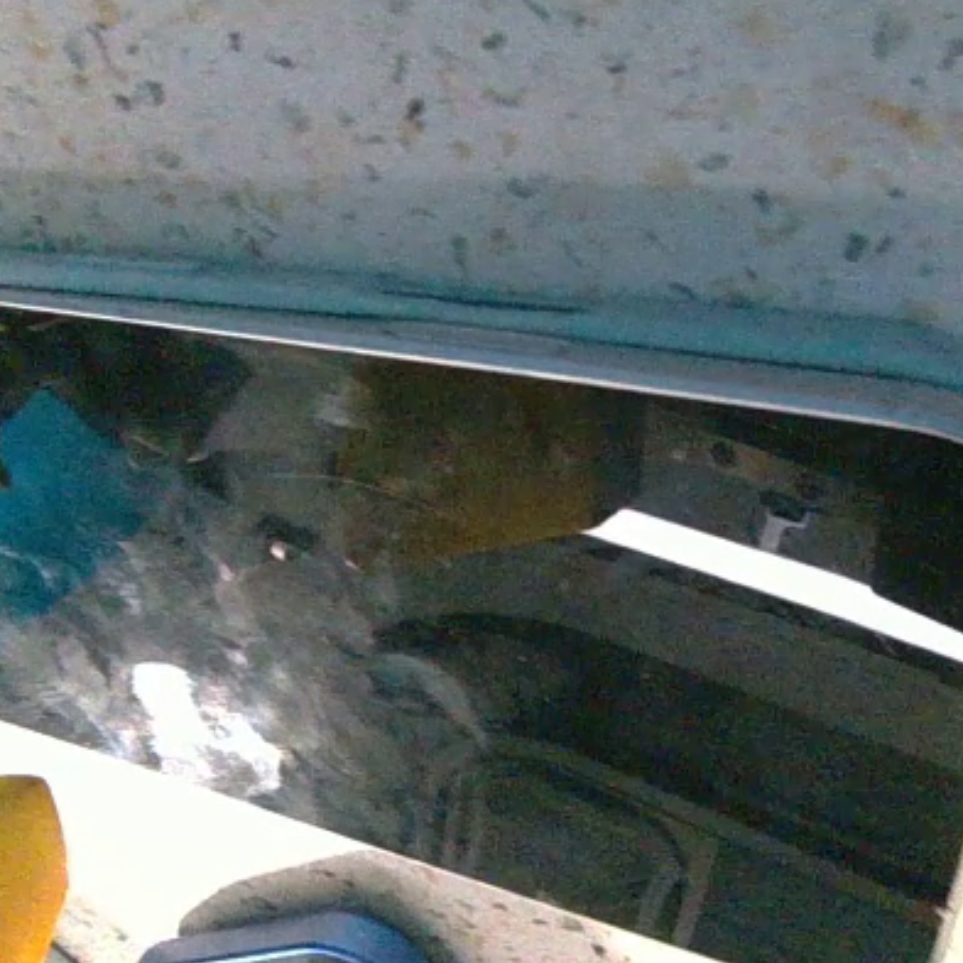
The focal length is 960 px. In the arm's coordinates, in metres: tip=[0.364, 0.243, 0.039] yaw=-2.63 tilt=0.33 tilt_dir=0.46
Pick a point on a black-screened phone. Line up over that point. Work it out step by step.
Black-screened phone: pixel (427, 633)
Where the gripper would land: (578, 736)
Error right in the image ≈ -0.017 m
Error up in the image ≈ 0.010 m
Image right, in the arm's axes = (cos(yaw), sin(yaw)) = (cos(-2.63), sin(-2.63)) = (-0.872, -0.490)
Image up, in the arm's axes = (-sin(yaw), cos(yaw)) = (0.490, -0.872)
Move = error right × image right + error up × image up = -0.017 × (-0.872, -0.490) + 0.010 × (0.490, -0.872) = (0.020, 0.000) m
Goal = tip + move = (0.364, 0.243) + (0.020, 0.000) = (0.384, 0.243) m
Length of the move = √(0.020² + 0.000²) = 0.02000 m
Lined up before the move (within 0.02 m)? 0.02000 ≥ 0.02, so no
